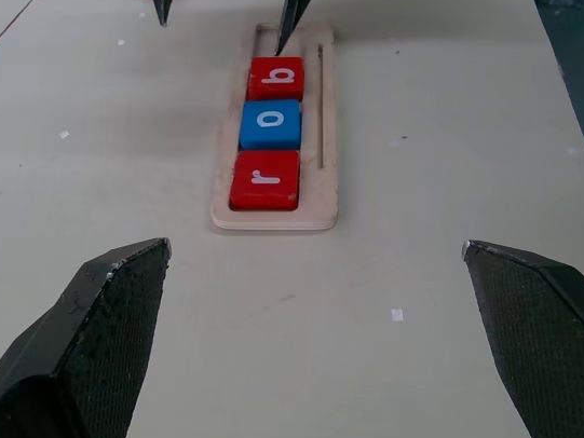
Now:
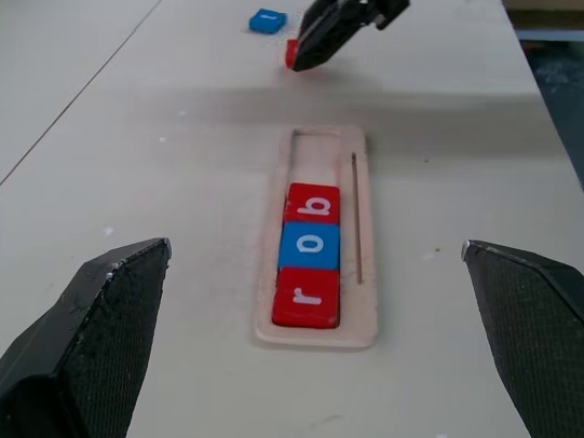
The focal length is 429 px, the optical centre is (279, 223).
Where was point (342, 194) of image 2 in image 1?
[306, 79]
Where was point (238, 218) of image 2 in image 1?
[197, 112]
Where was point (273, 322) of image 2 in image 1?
[230, 206]
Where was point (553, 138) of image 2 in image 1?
[536, 24]
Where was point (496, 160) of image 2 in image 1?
[473, 47]
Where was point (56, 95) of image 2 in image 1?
[7, 1]
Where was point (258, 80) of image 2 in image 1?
out of view
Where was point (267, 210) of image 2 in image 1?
[228, 104]
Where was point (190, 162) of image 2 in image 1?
[149, 61]
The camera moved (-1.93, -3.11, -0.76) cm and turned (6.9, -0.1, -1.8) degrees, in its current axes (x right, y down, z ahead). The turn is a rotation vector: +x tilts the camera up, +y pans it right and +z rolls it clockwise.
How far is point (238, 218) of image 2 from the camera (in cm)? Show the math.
Same point in image 1: (197, 112)
Lens distortion: small
Corrected for the turn = (197, 112) rotated by (-6.9, 0.1, 1.8) degrees = (202, 163)
Parallax in y = 163 − 218 = -55 px
Pixels from centre = 163 − 223 = -60 px
Depth = (focal length × move down − pixels from centre × move ahead) / parallax = (429 × (-3.11) − (-60) × (-0.76)) / (-55) = (-1334.19 − 45.6) / (-55) = -1379.79 / (-55) = 25.1 cm
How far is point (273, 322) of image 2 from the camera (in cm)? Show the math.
Same point in image 1: (230, 206)
Lens distortion: small
Corrected for the turn = (230, 206) rotated by (-6.9, 0.1, 1.8) degrees = (230, 256)
Parallax in y = 256 − 322 = -66 px
Pixels from centre = 256 − 223 = 33 px
Depth = (focal length × move down − pixels from centre × move ahead) / parallax = (429 × (-3.11) − 33 × (-0.76)) / (-66) = (-1334.19 − (-25.08)) / (-66) = -1309.11 / (-66) = 19.8 cm
